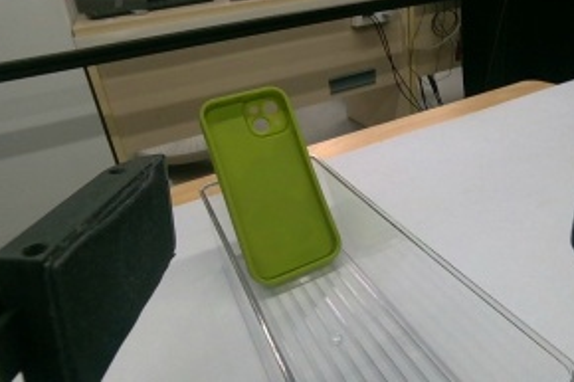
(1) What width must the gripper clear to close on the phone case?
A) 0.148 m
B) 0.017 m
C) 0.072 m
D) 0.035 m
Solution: C
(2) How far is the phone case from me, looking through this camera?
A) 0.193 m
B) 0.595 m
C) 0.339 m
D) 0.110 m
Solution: C
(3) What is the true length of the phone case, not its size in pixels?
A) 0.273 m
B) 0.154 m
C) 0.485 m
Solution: B
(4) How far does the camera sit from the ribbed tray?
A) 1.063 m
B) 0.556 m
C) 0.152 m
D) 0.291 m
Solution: D
